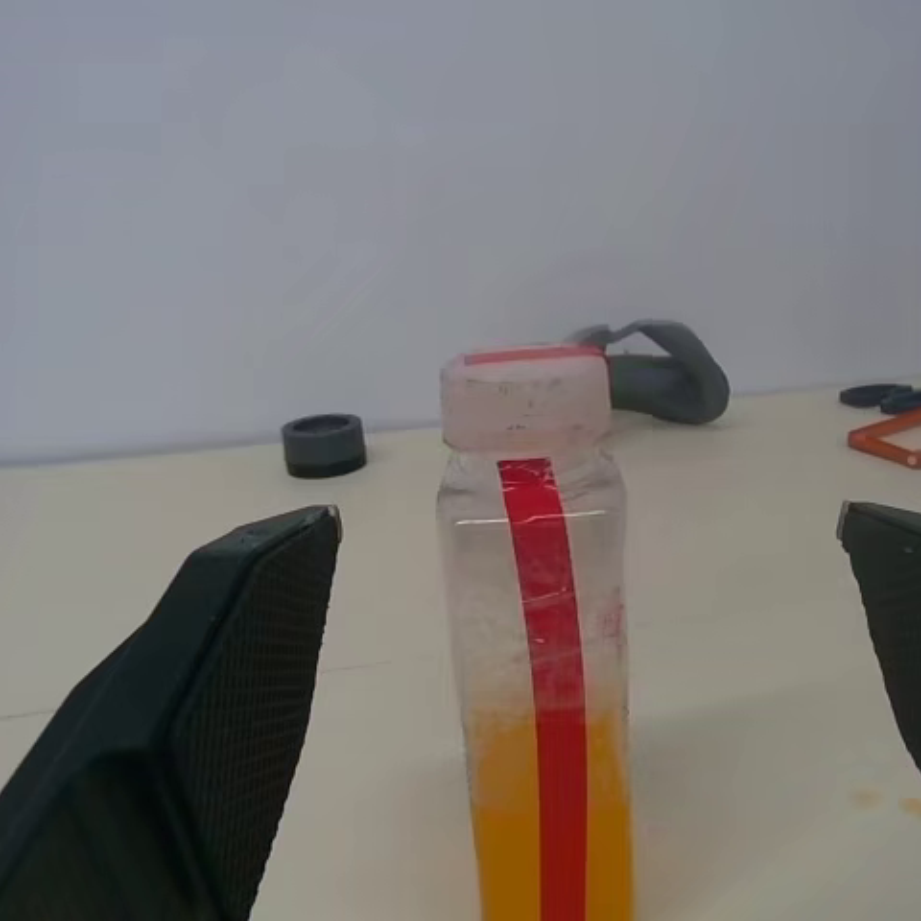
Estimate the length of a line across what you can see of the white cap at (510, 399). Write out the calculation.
Physical size ~ 3.5 cm
Edge pixels: (442, 399), (609, 399)
Size in pixels = 609 - 442 = 167 px
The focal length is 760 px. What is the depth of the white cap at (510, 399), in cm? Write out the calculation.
Depth = focal length * physical size / size in pixels = 760 * 3.5 / 167 = 15.9 cm
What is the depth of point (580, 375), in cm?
15.5
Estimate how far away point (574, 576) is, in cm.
15.8
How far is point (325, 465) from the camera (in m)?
0.555
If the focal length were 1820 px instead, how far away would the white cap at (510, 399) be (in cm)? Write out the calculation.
Depth = focal length * physical size / size in pixels = 1820 * 3.5 / 167 = 38.1 cm
